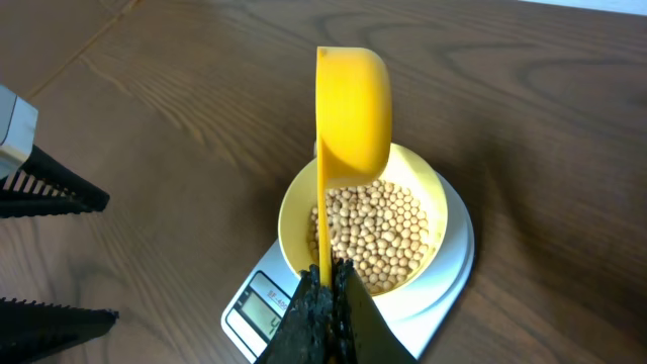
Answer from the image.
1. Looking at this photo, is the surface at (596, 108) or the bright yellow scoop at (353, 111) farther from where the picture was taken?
The surface at (596, 108)
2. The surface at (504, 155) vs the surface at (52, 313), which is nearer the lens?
The surface at (52, 313)
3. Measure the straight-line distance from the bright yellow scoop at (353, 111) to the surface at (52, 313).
Roughly 0.166 m
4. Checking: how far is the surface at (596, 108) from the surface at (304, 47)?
Roughly 0.348 m
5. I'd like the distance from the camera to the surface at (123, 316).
Roughly 0.347 m
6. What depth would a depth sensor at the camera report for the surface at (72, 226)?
Roughly 0.440 m
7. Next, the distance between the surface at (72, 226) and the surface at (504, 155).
Roughly 0.532 m
